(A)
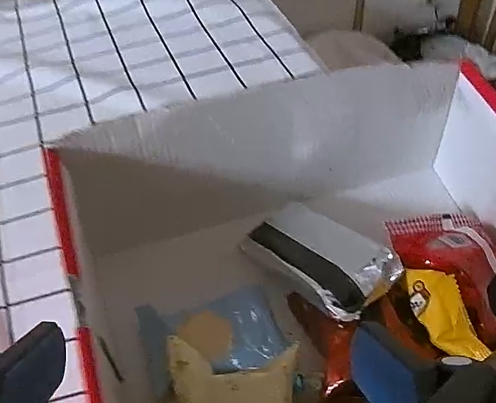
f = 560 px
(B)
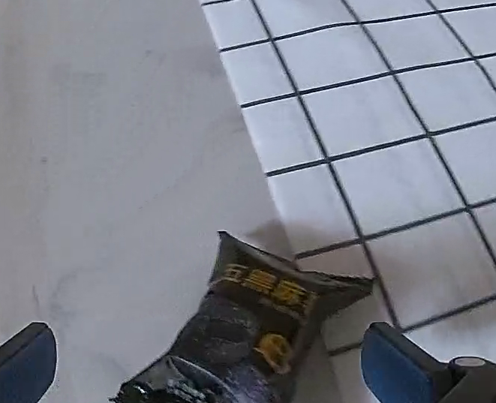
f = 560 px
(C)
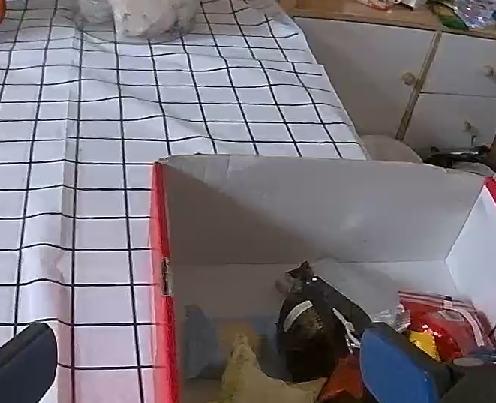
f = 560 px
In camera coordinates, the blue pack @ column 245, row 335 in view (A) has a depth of 34 centimeters.
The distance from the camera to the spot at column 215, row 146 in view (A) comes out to 35 centimeters.
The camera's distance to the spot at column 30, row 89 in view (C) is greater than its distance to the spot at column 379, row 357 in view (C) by 49 centimeters.
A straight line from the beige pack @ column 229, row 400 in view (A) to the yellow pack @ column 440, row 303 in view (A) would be 12 centimeters long.
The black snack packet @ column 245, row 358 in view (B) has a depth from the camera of 16 centimeters.
